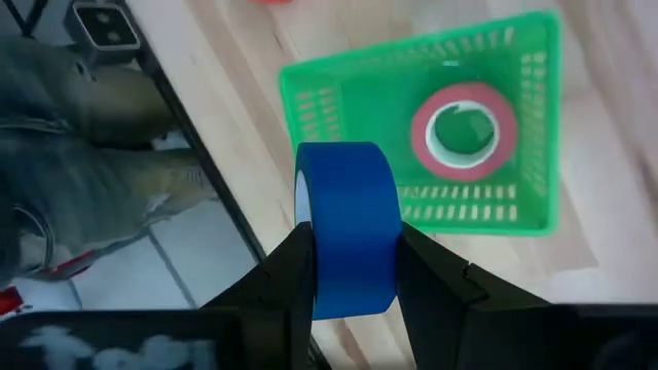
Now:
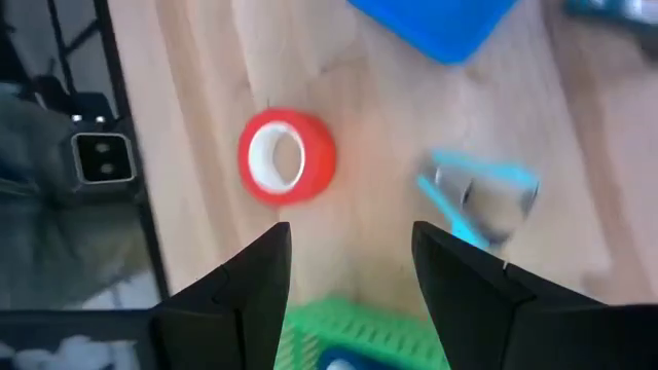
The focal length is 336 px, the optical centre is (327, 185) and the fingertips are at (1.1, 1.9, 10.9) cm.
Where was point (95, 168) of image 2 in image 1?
[101, 35]
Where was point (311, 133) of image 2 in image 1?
out of view
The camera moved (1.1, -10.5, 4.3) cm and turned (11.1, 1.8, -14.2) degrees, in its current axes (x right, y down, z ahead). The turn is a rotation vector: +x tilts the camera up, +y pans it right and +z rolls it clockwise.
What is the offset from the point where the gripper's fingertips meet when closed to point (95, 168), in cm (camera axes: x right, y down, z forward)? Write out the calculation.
Match in image 1: (101, 35)
Lens distortion: small
Corrected for the turn = (101, 35) rotated by (-11.1, -1.8, 14.2) degrees = (138, 57)
Disparity in y = 57 − 168 = -111 px
Pixels from centre = 57 − 185 = -128 px
Depth = (focal length × move down − pixels from centre × move ahead) ÷ disparity = (336 × (-10.5) − (-128) × 4.3) ÷ (-111) = (-3528 − (-550.4)) ÷ (-111) = -2977.6 ÷ (-111) = 26.8 cm
Right of the camera ≈ -18.8 cm
Down from the camera ≈ -1.4 cm
Offset = (right, down, depth) − fingertips = (-18.8, -1.4, 26.8) − (1.1, 1.9, 10.9) = (-19.9, -3.3, 15.9) cm
Between the fingers? no
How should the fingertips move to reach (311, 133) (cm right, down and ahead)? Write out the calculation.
Match in image 1: out of view, so can't triangulate
Depth by eye ≈ 20.1 cm
Right of the camera = (x − centre x) × depth ÷ focal length = (311 − 327) × 20.1 ÷ 336 = -1.0 cm
Down from the camera = (y − centre y) × depth ÷ focal length = (133 − 185) × 20.1 ÷ 336 = -3.1 cm
Offset = (right, down, depth) − fingertips = (-1.0, -3.1, 20.1) − (1.1, 1.9, 10.9) = (-2.1, -5.0, 9.2) cm
Between the fingers? no
